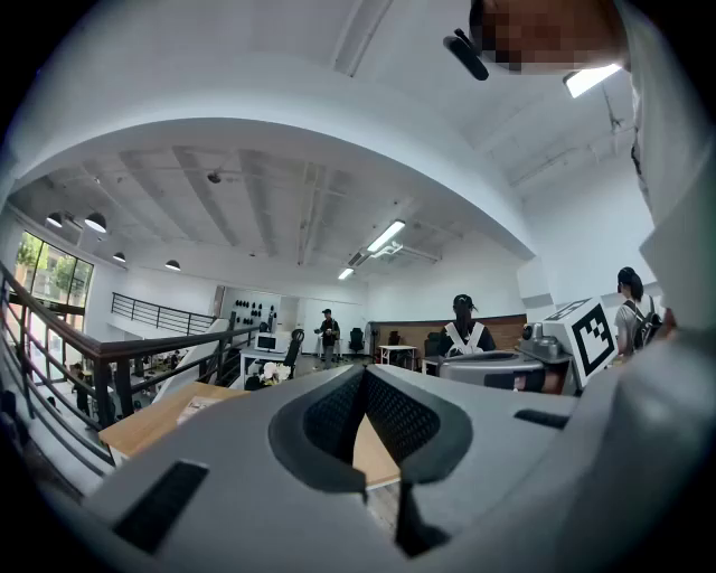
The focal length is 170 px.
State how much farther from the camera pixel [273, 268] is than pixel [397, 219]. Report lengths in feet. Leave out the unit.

11

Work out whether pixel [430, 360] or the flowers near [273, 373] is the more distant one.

pixel [430, 360]

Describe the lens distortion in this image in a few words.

Strong fisheye distortion with dark corners

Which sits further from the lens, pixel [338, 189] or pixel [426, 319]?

pixel [426, 319]

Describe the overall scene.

This is a wide fisheye view of a bright, white-walled indoor space with high ceilings, tables and several people. A dark metal railing runs along the left side near tall windows, and a grey gripper fills the foreground. Part of a person with a blurred face is close to the camera at the upper right.

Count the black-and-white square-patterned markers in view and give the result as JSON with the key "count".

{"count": 1}

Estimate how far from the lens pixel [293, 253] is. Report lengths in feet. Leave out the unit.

19

